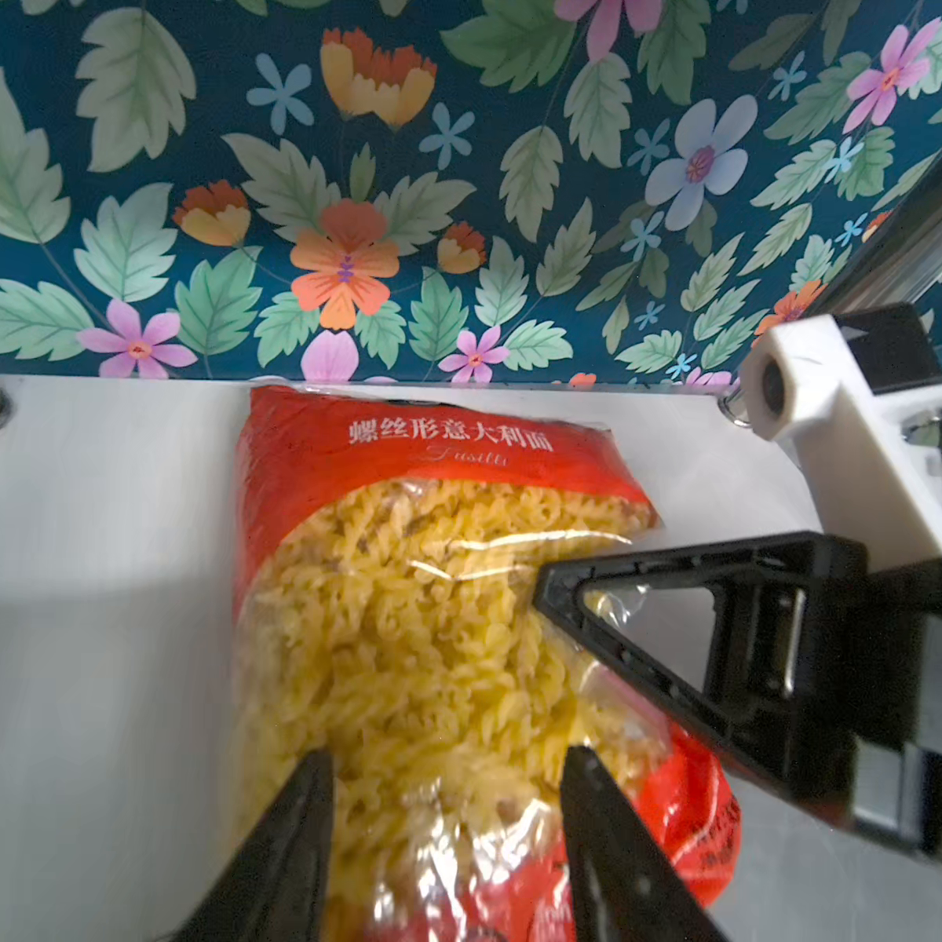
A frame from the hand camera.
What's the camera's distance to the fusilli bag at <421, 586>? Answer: 6.1 inches
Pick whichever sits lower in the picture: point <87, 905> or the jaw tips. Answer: point <87, 905>
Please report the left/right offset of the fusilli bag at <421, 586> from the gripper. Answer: 0.3 inches to the left
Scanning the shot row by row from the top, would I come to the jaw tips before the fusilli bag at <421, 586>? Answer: no
